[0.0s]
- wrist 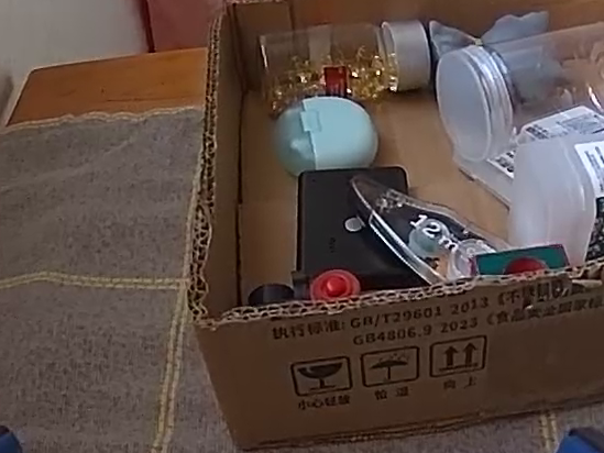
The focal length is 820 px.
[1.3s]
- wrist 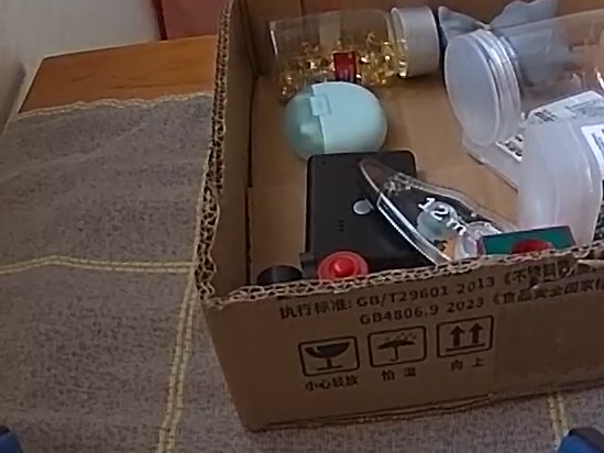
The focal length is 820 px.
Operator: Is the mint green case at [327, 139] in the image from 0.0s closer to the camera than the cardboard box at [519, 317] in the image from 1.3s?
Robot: No.
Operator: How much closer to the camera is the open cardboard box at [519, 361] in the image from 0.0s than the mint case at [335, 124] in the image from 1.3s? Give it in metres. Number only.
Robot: 0.112
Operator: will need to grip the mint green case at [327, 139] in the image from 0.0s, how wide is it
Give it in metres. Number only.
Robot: 0.051
